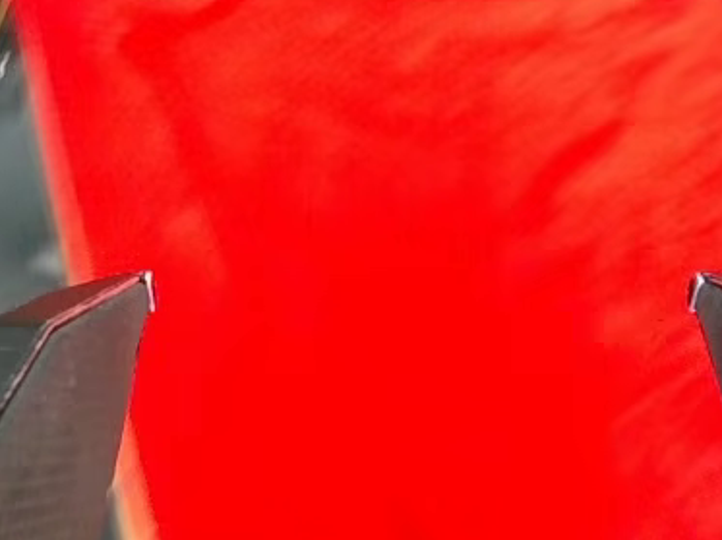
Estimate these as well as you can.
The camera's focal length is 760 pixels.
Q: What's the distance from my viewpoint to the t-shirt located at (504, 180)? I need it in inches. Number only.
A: 9.3
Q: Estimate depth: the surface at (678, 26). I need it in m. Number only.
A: 0.246
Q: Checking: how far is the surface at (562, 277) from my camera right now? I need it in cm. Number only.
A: 21.6
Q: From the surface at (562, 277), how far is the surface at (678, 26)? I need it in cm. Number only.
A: 10.2
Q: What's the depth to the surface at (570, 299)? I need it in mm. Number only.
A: 212
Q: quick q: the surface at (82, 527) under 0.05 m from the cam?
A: Nope
